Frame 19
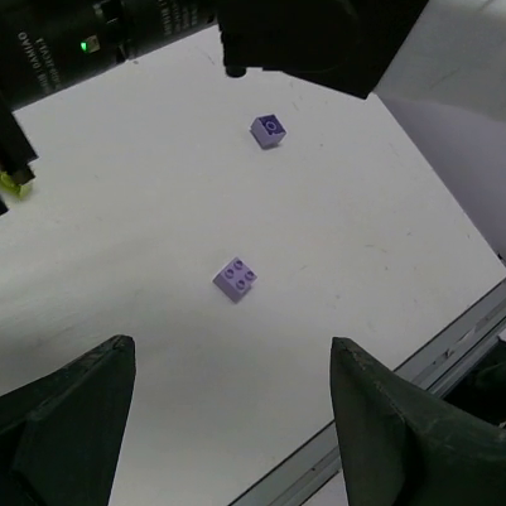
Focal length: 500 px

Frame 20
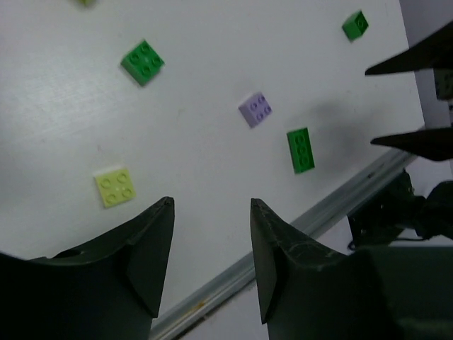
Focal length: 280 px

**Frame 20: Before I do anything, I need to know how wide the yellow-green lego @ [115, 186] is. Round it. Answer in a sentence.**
The yellow-green lego @ [115, 186] has a width of 3 cm.

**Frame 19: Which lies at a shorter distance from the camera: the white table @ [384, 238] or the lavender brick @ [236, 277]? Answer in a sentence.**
Out of the white table @ [384, 238] and the lavender brick @ [236, 277], closest to the camera is the lavender brick.

